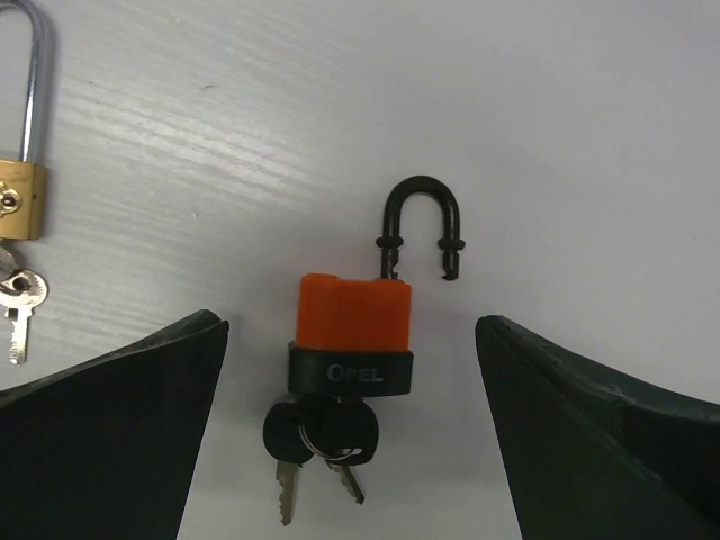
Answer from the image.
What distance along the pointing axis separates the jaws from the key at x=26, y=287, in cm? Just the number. 1.2
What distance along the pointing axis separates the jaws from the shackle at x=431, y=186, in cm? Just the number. 5.5
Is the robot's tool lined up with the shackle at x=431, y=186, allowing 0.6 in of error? No.
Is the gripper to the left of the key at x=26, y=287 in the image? No.
